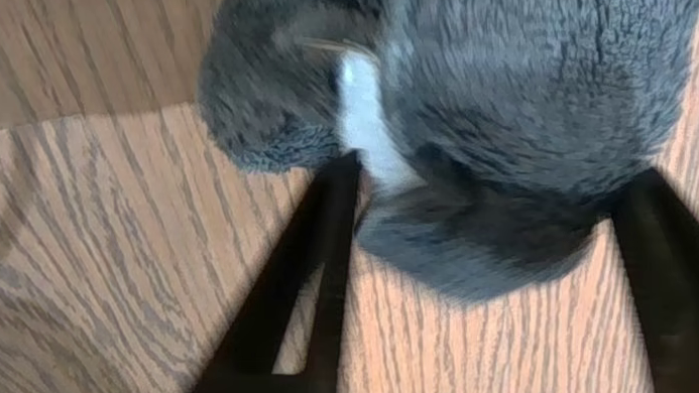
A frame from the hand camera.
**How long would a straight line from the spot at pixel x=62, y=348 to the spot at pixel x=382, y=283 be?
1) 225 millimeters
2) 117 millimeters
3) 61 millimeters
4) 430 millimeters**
2) 117 millimeters

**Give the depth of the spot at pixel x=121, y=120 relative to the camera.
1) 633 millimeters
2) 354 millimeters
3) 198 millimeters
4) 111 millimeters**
3) 198 millimeters

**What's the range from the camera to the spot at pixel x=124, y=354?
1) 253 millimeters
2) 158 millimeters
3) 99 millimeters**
1) 253 millimeters

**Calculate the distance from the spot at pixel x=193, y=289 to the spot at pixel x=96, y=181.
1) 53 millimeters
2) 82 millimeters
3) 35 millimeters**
1) 53 millimeters

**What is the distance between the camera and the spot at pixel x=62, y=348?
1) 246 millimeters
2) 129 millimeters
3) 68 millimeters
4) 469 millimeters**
1) 246 millimeters

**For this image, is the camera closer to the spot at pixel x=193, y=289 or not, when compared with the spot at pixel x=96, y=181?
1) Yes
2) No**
2) No

